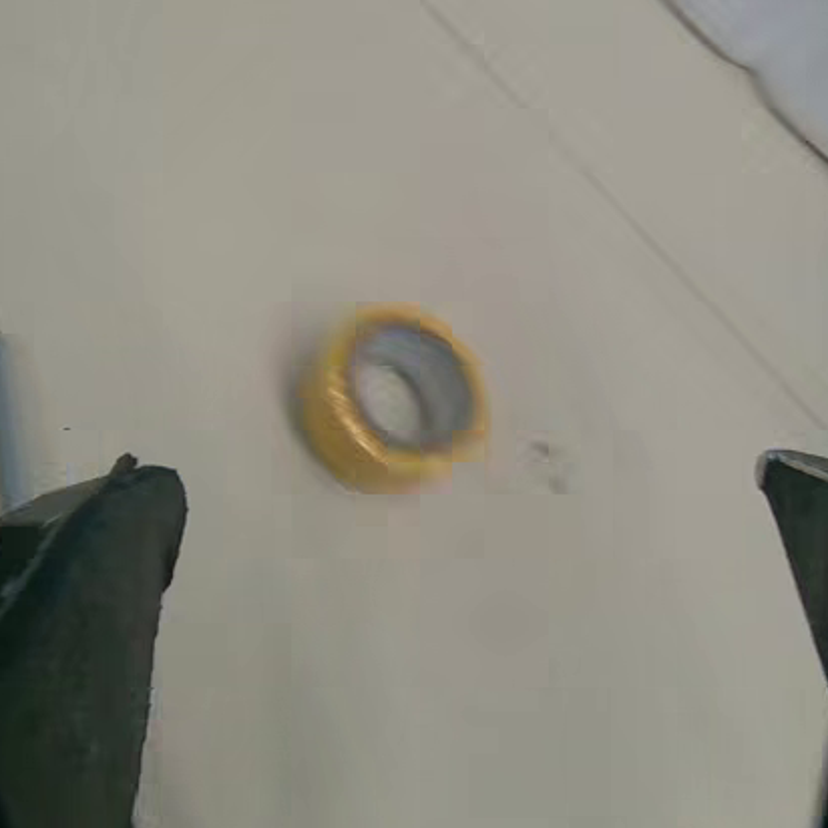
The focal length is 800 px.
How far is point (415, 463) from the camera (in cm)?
19.5
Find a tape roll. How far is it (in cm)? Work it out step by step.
Position in the image: (404, 342)
Opposite edges: (375, 306), (408, 488)
Apparent size = sqrt((408 - 375)**2 + (488 - 306)**2) = 185 px
Real size ~ 4.8 cm
Distance from the camera = focal length * real size / apparent size = 800 * 4.8 / 185 = 20.8 cm
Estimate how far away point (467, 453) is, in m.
0.21
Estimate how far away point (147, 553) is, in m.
0.09
